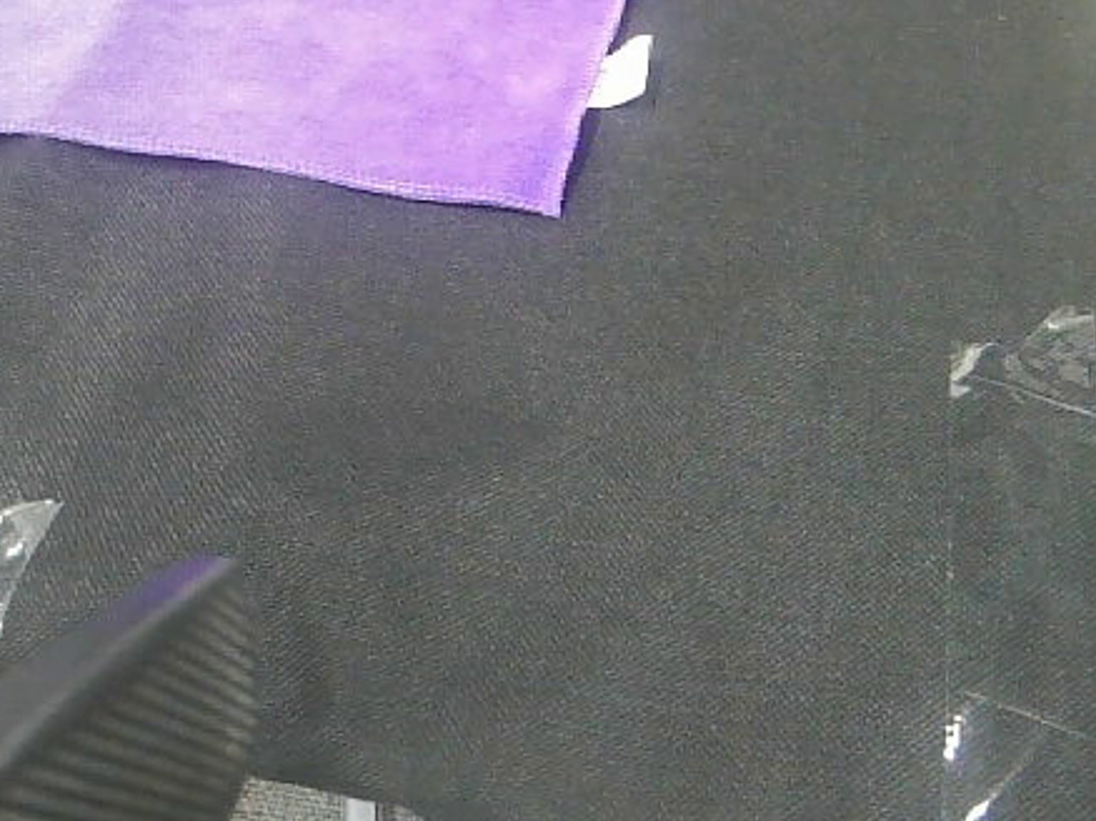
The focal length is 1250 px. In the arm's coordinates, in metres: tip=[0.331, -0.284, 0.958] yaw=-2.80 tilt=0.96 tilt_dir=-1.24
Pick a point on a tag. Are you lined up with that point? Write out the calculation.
Tag: at (626, 71)
Going straight down, the gripper lands: below the picture
Gap right in the picture ≈ -0.026 m
Gap up in the picture ≈ 0.301 m
Picture right, in the arm's axes = (cos(yaw), sin(yaw)) = (cos(-2.80), sin(-2.80)) = (-0.942, -0.335)
Picture up, in the arm's axes = (-sin(yaw), cos(yaw)) = (0.335, -0.942)
Move = gap right × picture right + gap up × picture up = -0.026 × (-0.942, -0.335) + 0.301 × (0.335, -0.942) = (0.125, -0.275) m
New position = tip + move = (0.331, -0.284) + (0.125, -0.275) = (0.456, -0.559) m
Length of the move = √(0.125² + (-0.275)²) = 0.302 m
Lined up (within 0.02 m)? 0.302 ≥ 0.02, so no
